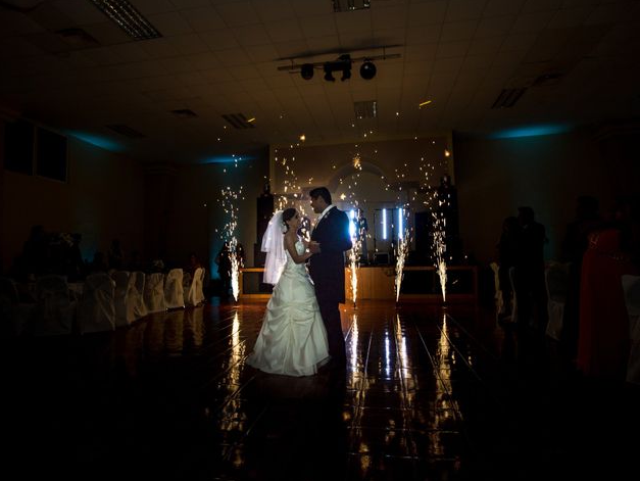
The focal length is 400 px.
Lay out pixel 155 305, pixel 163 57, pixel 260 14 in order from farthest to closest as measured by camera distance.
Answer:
pixel 155 305
pixel 163 57
pixel 260 14

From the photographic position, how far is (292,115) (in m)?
9.19

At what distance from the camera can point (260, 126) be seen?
9791mm

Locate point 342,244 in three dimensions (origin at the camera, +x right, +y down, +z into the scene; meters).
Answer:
(0.19, 0.04, 3.41)

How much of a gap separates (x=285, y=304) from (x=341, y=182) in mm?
8758

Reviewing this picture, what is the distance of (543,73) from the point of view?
7.31m

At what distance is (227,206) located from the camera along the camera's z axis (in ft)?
42.2

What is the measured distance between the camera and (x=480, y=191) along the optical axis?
36.7 ft

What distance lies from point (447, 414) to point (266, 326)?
1.63m

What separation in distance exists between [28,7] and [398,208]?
8732 millimetres

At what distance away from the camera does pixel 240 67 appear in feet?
22.6

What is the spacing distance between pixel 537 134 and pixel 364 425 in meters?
11.1

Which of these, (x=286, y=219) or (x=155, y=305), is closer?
(x=286, y=219)

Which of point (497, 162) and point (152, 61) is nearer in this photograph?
point (152, 61)

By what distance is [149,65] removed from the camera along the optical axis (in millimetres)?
6746

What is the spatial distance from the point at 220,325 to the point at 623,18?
24.0ft

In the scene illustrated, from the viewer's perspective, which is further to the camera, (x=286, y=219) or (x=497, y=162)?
(x=497, y=162)

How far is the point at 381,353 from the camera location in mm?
4086

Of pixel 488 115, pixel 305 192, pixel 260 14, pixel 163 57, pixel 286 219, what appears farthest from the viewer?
pixel 305 192

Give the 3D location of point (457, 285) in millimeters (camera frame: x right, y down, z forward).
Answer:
(3216, 1050, 9330)

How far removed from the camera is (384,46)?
20.8 ft

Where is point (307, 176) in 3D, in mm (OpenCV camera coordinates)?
(-339, -1781, 11114)

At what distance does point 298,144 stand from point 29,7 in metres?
6.87
